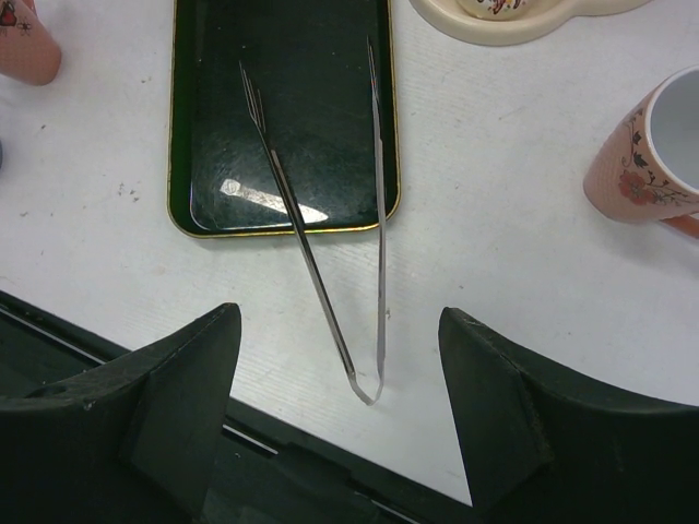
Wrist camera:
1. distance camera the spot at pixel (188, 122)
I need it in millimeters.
About 362 millimeters.
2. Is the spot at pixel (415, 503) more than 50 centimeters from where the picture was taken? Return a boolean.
False
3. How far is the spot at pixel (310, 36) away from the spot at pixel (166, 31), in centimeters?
About 13.3 centimeters.
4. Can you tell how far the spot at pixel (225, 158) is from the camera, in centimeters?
About 35.8 centimeters.
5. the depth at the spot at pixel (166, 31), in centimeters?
About 38.4 centimeters.
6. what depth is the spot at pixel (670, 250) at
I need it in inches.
About 12.8 inches.
